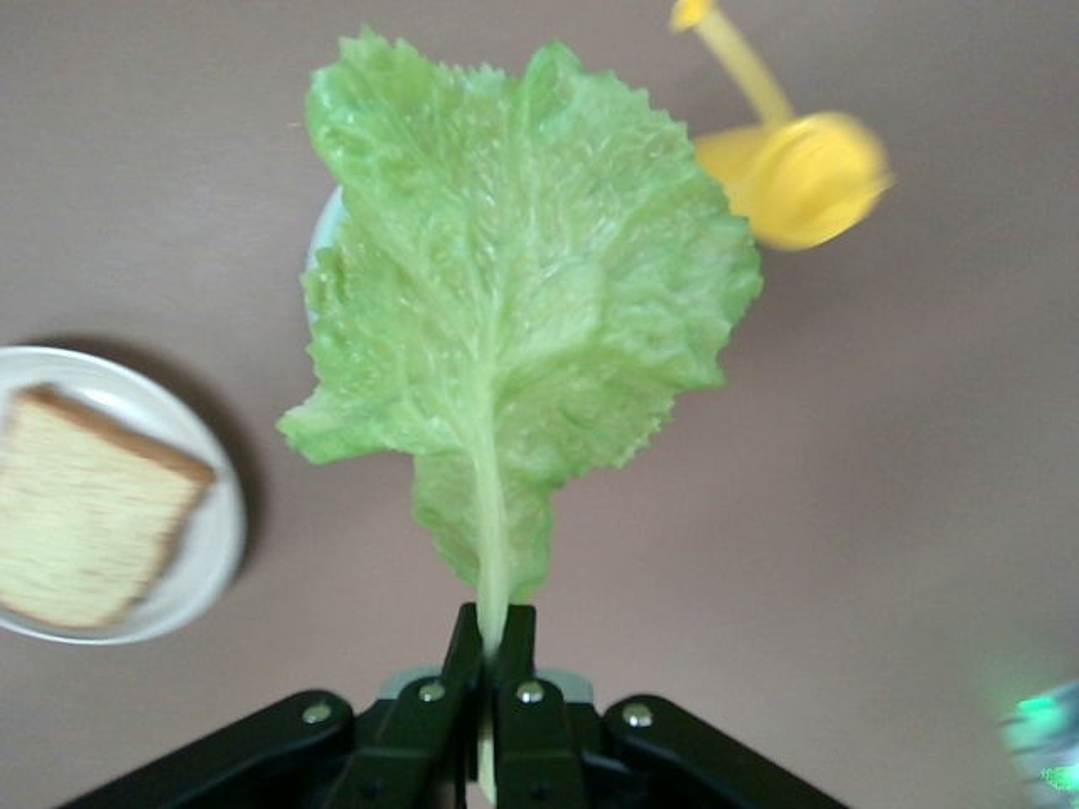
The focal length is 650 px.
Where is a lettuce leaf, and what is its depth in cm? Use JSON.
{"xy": [513, 339], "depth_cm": 14.8}
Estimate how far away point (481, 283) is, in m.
0.146
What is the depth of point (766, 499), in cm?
45.1
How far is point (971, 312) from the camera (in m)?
0.414
